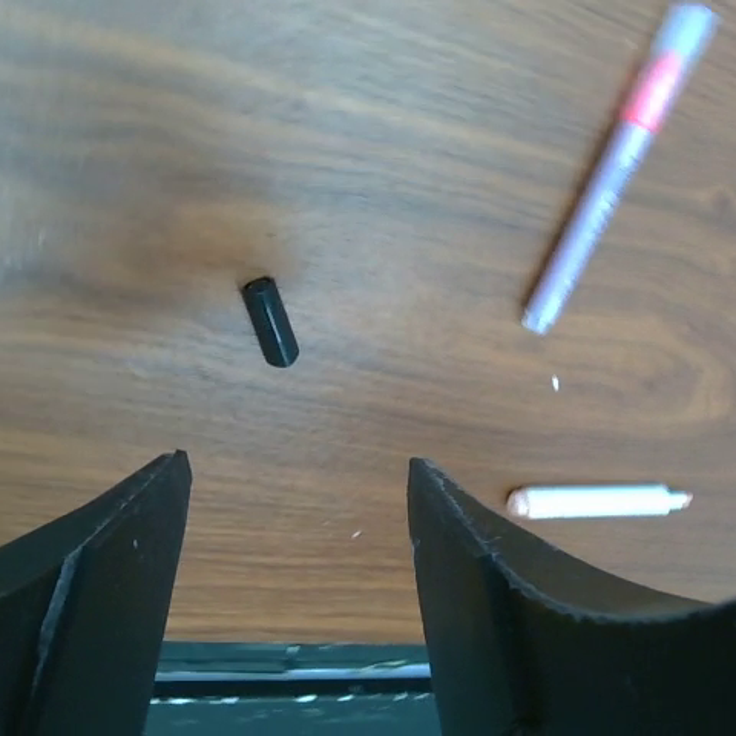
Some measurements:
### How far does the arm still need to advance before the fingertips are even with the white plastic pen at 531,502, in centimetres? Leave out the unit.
6.1

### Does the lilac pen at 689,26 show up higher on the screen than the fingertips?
yes

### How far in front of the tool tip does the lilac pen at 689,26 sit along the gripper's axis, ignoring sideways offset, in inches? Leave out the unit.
5.4

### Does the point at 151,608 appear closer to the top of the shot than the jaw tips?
no

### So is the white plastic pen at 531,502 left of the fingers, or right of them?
right

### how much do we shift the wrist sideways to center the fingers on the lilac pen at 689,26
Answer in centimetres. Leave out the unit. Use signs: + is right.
+13.0

